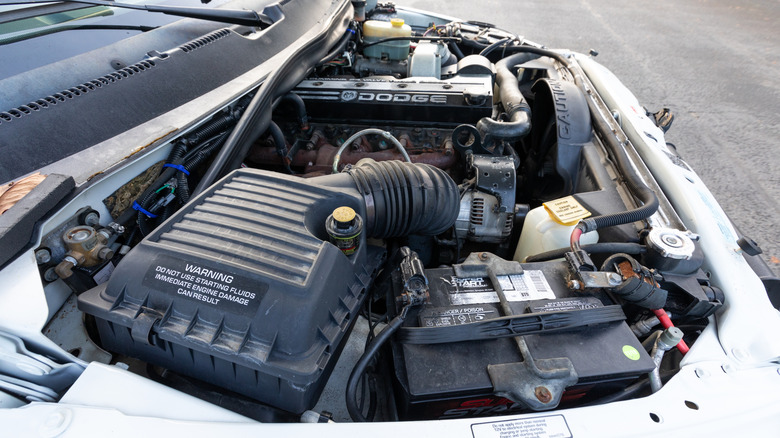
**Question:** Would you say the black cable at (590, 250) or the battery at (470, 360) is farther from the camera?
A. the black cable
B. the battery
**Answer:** A

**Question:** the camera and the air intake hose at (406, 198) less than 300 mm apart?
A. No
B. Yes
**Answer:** A

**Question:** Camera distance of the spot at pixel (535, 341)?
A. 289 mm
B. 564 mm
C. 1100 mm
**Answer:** B

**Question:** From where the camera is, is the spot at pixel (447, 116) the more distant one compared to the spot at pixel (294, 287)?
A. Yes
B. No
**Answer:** A

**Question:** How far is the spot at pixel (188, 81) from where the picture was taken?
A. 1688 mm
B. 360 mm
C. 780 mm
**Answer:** C

